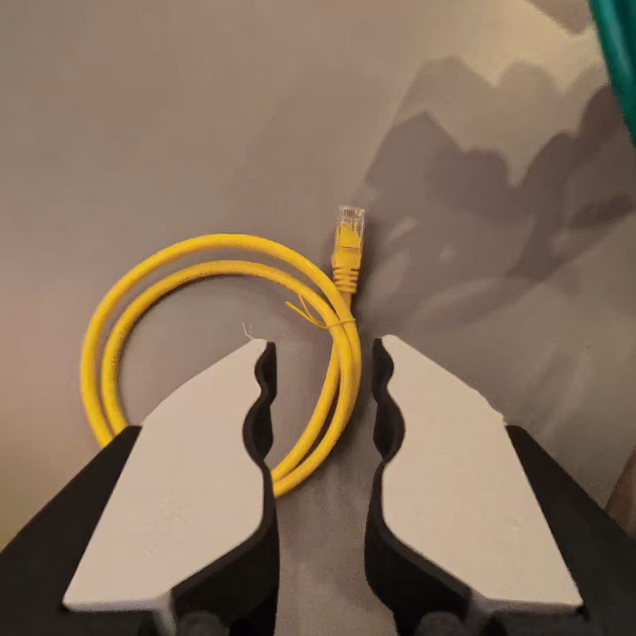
### Work out how far the tabletop at pixel [133, 100] is from the camera's viewpoint. (Unit: centimeters) Format: JSON
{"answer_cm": 24.5}

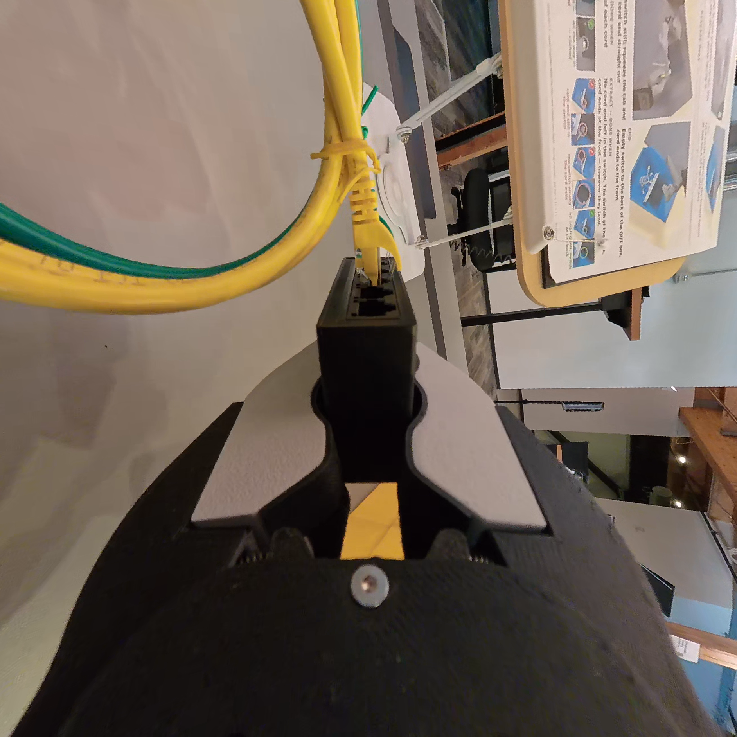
### Work out how far the yellow plug at pixel [368, 238] is from the camera's viewpoint. (Unit: centimeters) Format: JSON
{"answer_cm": 9.5}

